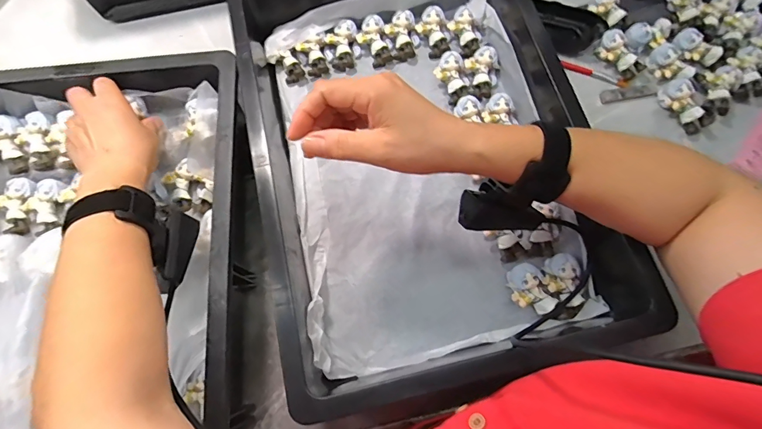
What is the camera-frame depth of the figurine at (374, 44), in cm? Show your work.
Edge pixels: (368, 15), (381, 67)
True size across the view ≈ 6.5 cm
Size in the image = √((381 - 368)² + (67 - 15)²) = 54 px
Focal length ≈ 390 px
Depth = focal length · true size / size in the image = 390 · 6.5 / 54 = 46.9 cm
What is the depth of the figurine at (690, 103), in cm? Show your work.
Edge pixels: (666, 82), (704, 126)
True size across the view ≈ 6.4 cm
Size in the image = √((704 - 666)² + (126 - 82)²) = 58 px
Depth = focal length · true size / size in the image = 390 · 6.4 / 58 = 43.0 cm
